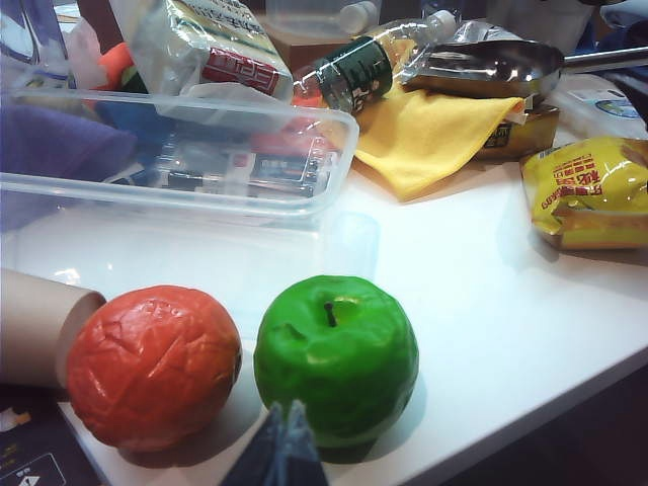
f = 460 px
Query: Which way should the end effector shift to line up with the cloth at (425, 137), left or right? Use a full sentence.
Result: The side of the gripper that the cloth at (425, 137) is on is the right.
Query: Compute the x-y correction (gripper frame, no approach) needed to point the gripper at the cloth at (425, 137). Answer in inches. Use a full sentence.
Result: To line the gripper up with the cloth at (425, 137) in its own frame, it should move 3.9 in to the right and 2.0 in down.
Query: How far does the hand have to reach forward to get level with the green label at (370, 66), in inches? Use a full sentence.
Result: The axial distance from the jaws to the green label at (370, 66) is 16.6 in.
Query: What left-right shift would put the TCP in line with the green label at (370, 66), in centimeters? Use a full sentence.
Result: Relative to the jaws, the side-to-side position of the green label at (370, 66) is 4.2 cm to the right.
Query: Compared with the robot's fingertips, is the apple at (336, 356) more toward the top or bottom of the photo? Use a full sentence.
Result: The apple at (336, 356) is closer to the top edge than the robot's fingertips.
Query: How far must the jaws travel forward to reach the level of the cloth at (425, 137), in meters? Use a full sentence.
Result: Projected onto the approach axis, the distance from the fingertips to the cloth at (425, 137) comes to 0.395 m.
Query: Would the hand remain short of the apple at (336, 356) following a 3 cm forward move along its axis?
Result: Yes
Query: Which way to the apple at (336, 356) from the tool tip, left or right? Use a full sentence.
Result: The apple at (336, 356) lies to the gripper's right.
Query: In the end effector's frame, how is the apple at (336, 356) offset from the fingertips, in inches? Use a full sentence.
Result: The hand-frame displacement from the fingertips to the apple at (336, 356) is 0.4 in to the right, 2.0 in down and 2.9 in forward.
